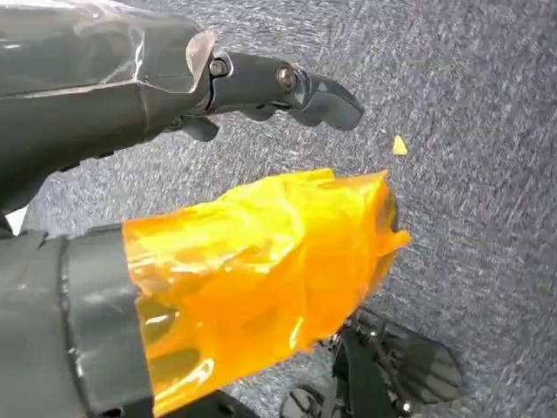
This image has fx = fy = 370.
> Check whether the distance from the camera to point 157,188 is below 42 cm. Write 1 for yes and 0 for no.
0
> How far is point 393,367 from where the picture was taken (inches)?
23 in
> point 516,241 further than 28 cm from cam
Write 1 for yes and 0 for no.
1
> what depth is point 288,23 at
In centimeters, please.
78 cm
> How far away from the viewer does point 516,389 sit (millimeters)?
535 mm
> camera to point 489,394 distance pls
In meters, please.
0.55 m
